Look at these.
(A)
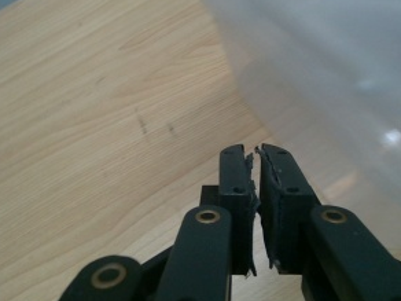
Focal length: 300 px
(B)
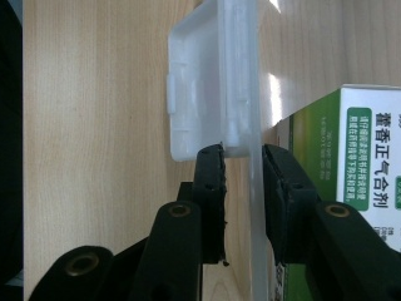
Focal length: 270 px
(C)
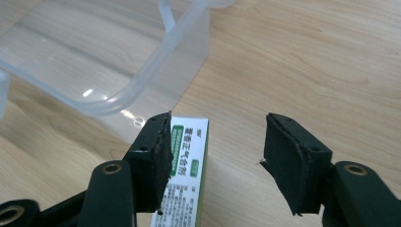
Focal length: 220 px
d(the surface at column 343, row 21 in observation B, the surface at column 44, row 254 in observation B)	265 mm.
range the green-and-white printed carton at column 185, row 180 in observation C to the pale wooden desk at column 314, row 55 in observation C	256 mm.
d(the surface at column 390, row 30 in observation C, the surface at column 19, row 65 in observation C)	526 mm.
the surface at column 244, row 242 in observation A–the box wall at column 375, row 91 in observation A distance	187 mm.
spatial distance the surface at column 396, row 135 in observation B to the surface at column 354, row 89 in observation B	22 mm.
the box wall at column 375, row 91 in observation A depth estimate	209 mm.
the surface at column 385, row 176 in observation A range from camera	182 mm.
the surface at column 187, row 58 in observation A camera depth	274 mm.
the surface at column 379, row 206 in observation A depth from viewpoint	176 mm.
